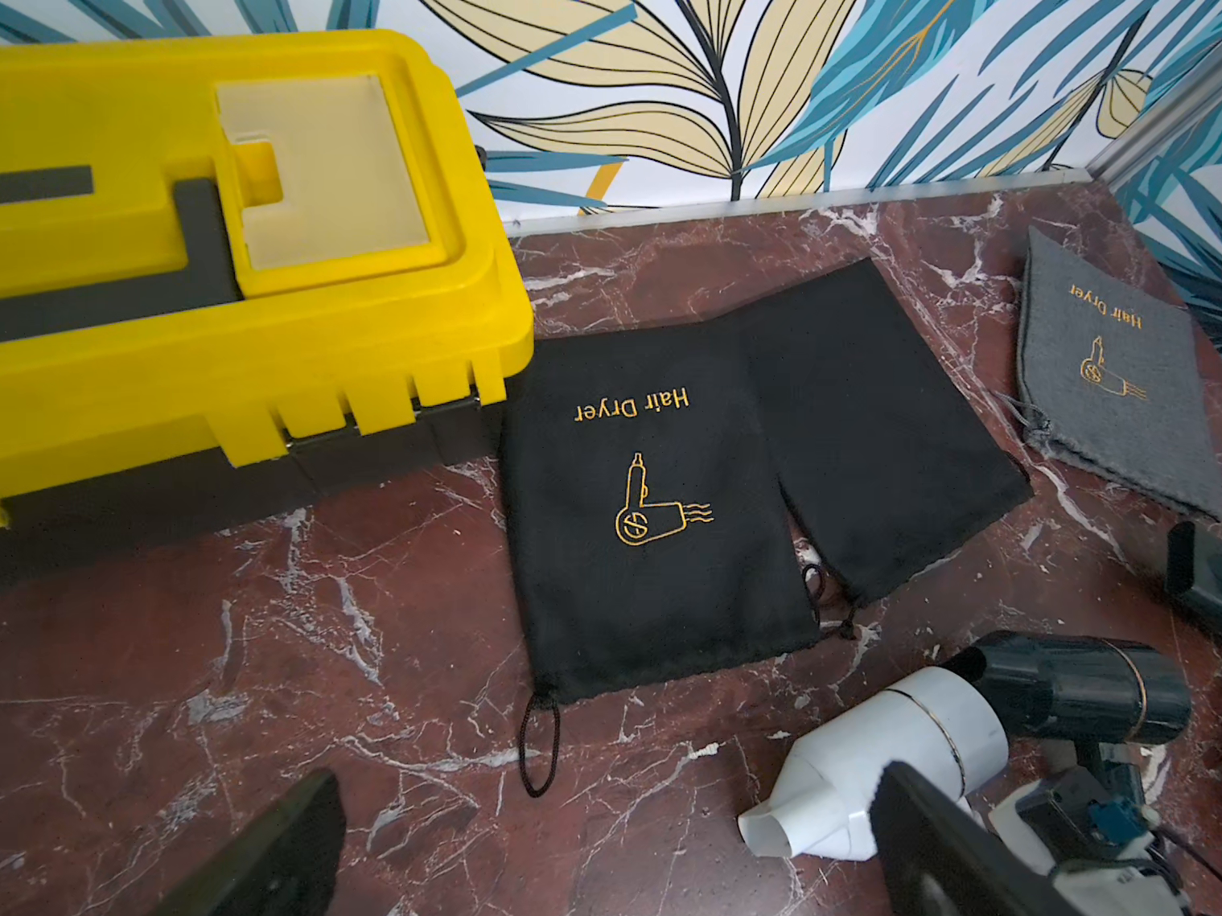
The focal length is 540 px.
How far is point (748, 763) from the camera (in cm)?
35.7
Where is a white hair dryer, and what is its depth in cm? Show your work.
Position in the image: (916, 744)
Edges: (750, 850), (994, 711)
Size in pixels = √((994 − 750)² + (850 − 711)²) = 281 px
True size ≈ 16.4 cm
Distance = focal length × true size / size in pixels = 540 × 16.4 / 281 = 31.5 cm
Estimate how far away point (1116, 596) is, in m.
0.457
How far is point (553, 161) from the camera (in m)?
0.448
